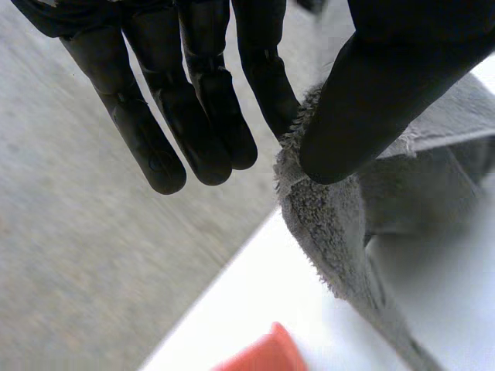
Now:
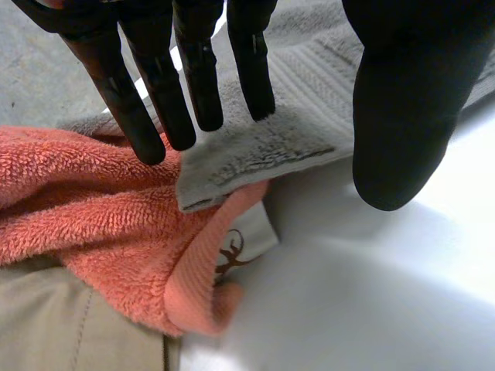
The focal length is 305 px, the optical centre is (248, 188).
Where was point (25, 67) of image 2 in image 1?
[143, 279]
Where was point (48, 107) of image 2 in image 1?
[156, 308]
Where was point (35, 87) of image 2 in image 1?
[148, 293]
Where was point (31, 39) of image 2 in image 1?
[149, 257]
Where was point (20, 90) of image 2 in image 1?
[138, 298]
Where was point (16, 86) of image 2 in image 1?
[136, 295]
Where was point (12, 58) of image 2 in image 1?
[135, 275]
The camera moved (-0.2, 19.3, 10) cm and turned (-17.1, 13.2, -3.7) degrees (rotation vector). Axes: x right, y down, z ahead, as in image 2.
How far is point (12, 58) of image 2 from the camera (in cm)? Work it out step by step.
Match in image 1: (135, 275)
Lens distortion: small
Corrected for the turn = (135, 275) rotated by (17.1, -13.2, 3.7) degrees = (49, 176)
Parallax in y = 176 − 58 = 118 px
Pixels from centre = 176 − 188 = -12 px
Depth = (focal length × move down − pixels from centre × move ahead) / parallax = (305 × 19.3 − (-12) × 10) / 118 = (5886.5 − (-120)) / 118 = 6006.5 / 118 = 50.9 cm
